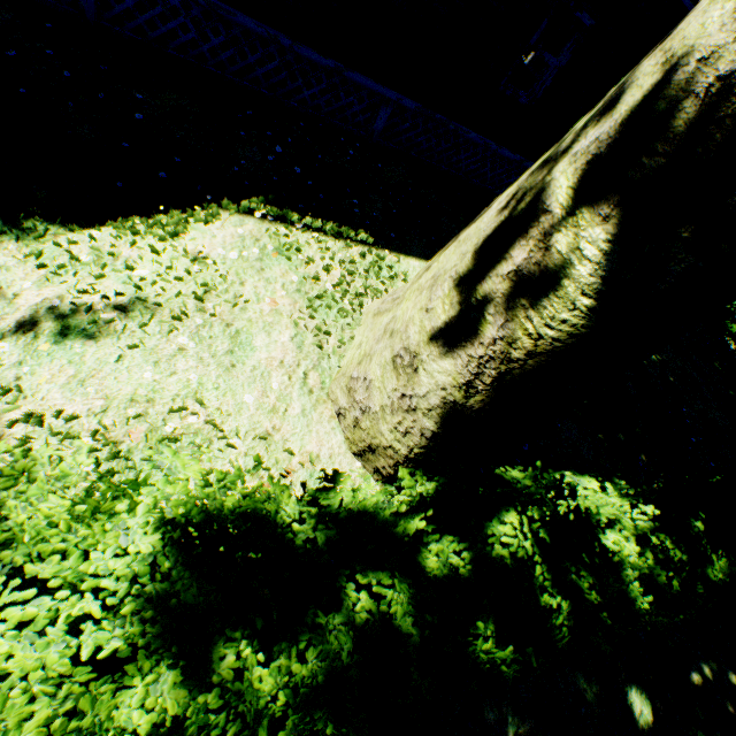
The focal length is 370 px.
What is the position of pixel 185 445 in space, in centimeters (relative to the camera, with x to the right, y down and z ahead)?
(-148, 63, 298)

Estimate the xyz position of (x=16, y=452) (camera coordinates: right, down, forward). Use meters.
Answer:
(-1.48, 0.36, 1.55)

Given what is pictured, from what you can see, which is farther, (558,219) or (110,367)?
(110,367)

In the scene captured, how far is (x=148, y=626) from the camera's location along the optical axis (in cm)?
147

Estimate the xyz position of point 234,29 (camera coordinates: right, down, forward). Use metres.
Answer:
(-2.21, -5.59, 6.07)

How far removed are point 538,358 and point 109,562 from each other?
9.06 ft

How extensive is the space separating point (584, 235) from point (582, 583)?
94.4 inches

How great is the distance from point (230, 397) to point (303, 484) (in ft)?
4.71

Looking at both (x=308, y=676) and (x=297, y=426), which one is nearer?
(x=308, y=676)

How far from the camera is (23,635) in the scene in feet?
4.29

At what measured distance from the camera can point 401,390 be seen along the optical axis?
3.24m

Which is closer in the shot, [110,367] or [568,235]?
[568,235]

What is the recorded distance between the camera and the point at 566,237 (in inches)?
96.8

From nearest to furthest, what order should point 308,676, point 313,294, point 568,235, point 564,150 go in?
point 308,676
point 568,235
point 564,150
point 313,294

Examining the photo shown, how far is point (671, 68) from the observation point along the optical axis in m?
2.07

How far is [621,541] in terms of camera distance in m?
3.02

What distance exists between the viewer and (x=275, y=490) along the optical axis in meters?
1.91

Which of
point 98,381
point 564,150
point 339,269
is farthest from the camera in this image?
point 339,269

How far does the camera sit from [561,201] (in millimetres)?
2531

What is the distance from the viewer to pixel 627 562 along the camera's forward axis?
2.95 meters

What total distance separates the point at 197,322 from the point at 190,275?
0.57 metres

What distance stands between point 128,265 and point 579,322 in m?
3.85

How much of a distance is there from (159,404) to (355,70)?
7.12 metres
